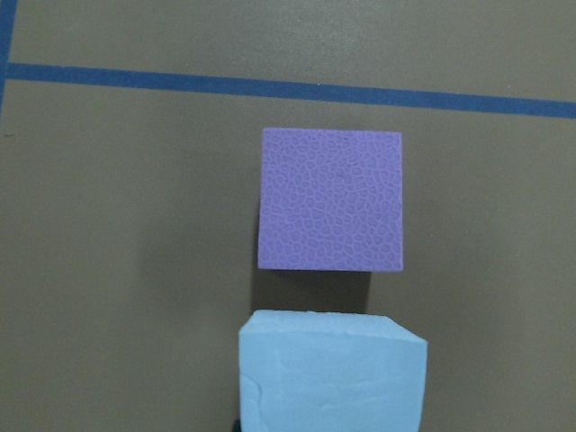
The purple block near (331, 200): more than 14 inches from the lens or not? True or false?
false
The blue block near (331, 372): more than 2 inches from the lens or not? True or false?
true
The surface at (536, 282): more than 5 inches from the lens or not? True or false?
true
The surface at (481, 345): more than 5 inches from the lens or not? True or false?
true
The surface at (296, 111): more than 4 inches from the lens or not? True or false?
true
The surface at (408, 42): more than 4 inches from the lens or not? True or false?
true
